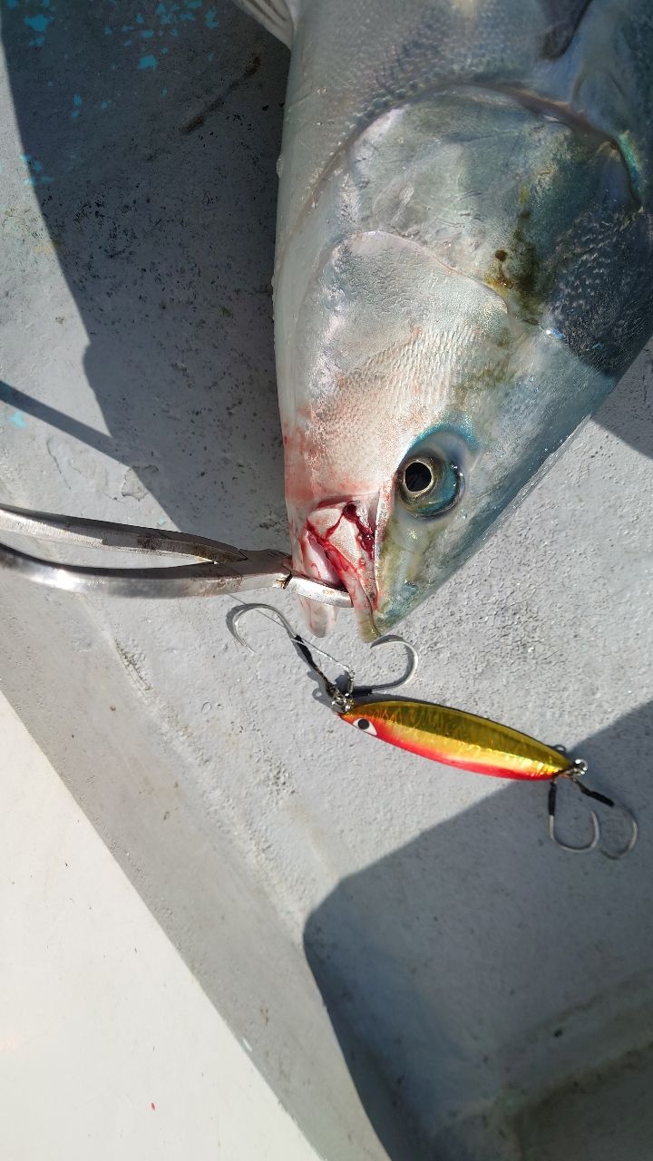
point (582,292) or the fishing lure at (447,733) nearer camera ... point (582,292)
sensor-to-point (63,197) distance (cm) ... 29.3
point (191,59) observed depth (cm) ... 29.2
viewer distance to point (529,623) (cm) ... 32.2
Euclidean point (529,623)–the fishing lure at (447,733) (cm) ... 4.4
